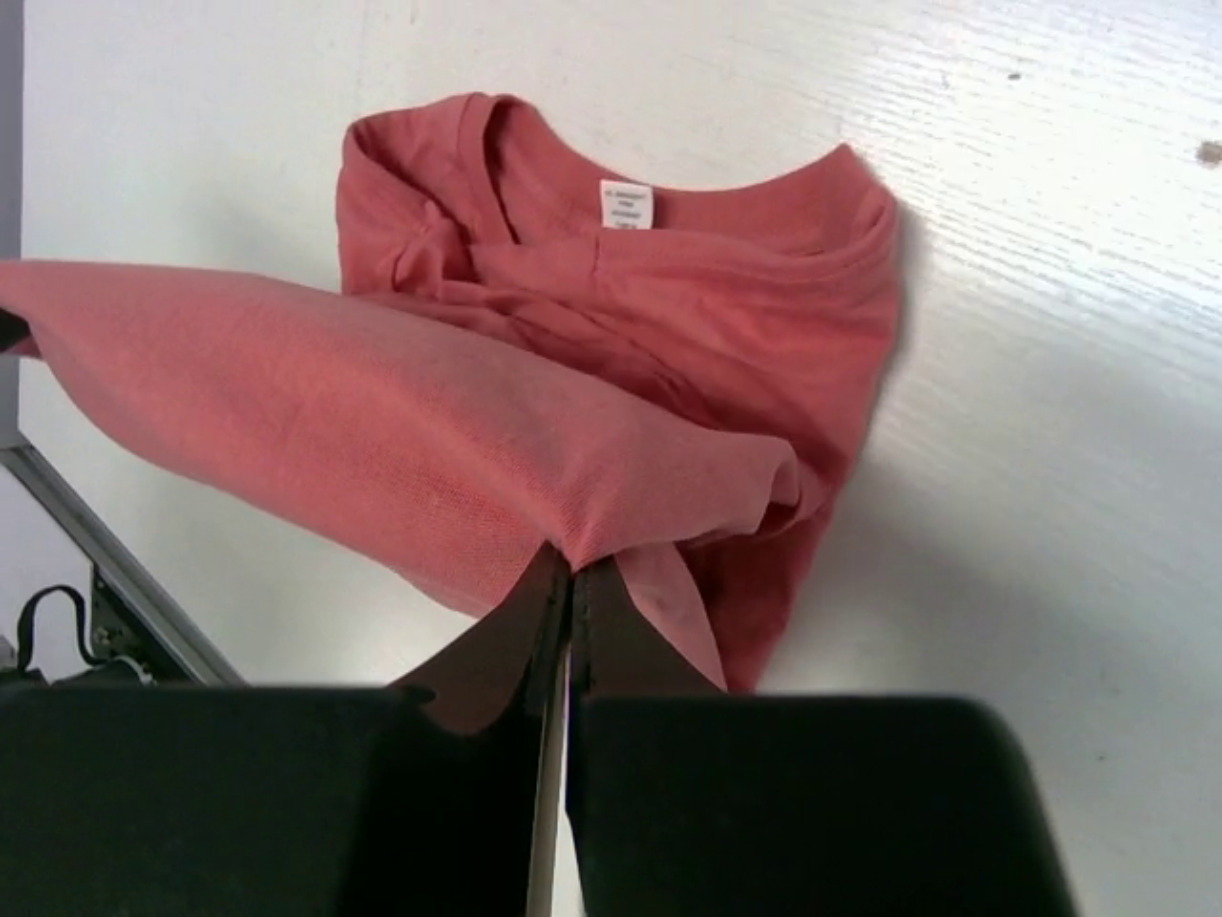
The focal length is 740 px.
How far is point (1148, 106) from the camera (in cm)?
19.5
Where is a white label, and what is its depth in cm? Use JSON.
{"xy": [625, 201], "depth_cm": 27.7}
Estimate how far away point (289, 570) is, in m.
0.467
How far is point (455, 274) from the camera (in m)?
0.319
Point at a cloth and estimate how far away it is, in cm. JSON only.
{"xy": [468, 377], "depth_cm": 19.0}
